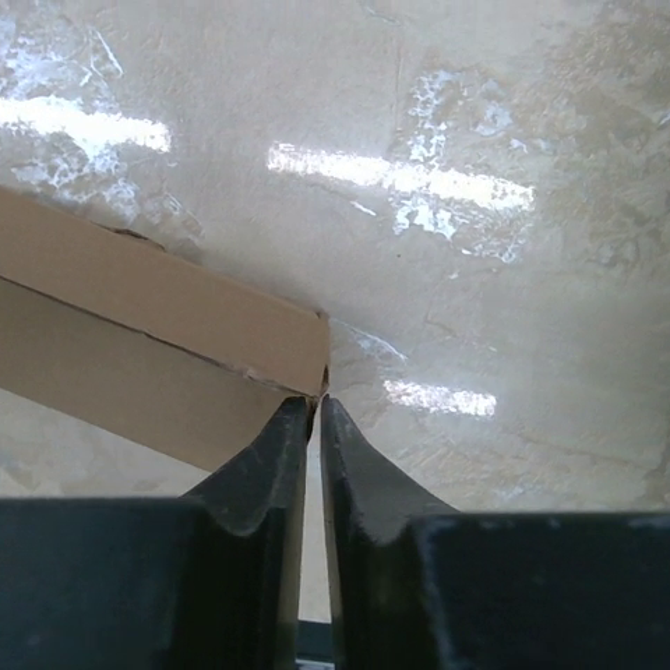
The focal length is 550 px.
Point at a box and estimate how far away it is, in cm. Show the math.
Position in the image: (46, 321)
Edges: (38, 400), (105, 229)
Size in pixels = √((105 − 38)² + (400 − 229)²) = 184 px
Actual size ≈ 6.6 cm
Depth = focal length × actual size / size in pixels = 550 × 6.6 / 184 = 19.7 cm
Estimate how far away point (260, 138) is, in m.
0.255
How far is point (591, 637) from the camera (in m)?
0.029
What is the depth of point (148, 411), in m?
0.204
